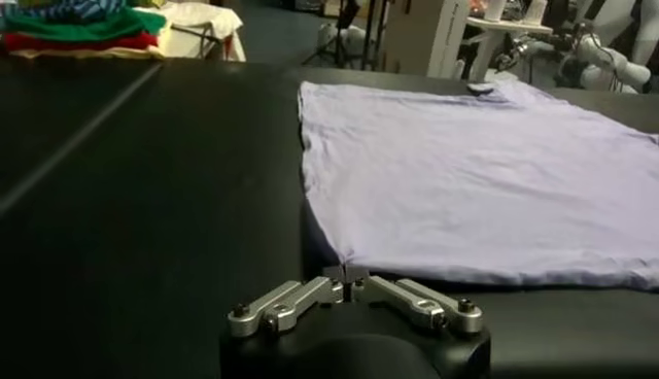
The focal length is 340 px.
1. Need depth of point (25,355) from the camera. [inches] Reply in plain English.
Looks like 7.4 inches.
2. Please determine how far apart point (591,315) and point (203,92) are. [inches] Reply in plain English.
My estimate is 20.4 inches.
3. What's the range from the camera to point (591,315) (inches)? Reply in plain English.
The depth is 9.6 inches.
